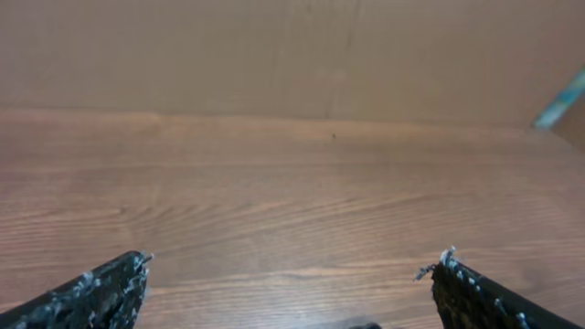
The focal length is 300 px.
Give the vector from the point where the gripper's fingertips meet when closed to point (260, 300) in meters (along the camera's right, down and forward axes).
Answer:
(-0.039, 0.131, 0.266)

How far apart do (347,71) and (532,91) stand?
1.858ft

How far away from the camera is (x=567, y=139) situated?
86.6 cm

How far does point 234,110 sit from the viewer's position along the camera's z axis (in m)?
0.646

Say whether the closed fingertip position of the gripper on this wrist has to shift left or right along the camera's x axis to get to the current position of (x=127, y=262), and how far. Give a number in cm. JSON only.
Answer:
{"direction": "left", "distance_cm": 4.7}

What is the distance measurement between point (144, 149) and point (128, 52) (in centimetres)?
17.7

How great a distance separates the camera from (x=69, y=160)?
0.468 metres

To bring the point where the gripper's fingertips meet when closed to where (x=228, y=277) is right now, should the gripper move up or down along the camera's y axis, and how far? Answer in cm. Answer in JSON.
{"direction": "down", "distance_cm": 10.8}

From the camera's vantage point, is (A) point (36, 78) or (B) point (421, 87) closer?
(A) point (36, 78)

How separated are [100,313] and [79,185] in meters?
0.449

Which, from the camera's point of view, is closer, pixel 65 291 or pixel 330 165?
pixel 65 291

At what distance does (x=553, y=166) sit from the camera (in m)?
0.742

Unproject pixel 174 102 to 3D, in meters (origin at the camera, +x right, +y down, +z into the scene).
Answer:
(-0.243, -0.127, 0.605)

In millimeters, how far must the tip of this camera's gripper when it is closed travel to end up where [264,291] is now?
302

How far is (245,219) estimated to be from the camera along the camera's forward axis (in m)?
0.446

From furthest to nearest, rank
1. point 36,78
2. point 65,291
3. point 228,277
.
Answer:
point 36,78 > point 228,277 > point 65,291

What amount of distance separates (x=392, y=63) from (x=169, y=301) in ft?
2.016

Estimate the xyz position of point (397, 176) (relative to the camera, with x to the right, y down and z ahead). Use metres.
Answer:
(0.207, 0.023, 0.591)

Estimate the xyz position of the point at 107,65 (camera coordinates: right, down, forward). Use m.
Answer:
(-0.335, -0.180, 0.530)

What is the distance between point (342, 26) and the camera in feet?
1.906

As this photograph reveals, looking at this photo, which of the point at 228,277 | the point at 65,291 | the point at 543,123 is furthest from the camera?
the point at 543,123

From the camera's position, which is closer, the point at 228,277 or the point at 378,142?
the point at 228,277

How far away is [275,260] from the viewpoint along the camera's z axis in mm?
404

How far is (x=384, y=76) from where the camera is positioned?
67.5 cm

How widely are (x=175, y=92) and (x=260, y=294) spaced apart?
0.426 meters

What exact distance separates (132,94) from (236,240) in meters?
0.373

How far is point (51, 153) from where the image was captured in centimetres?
47.3
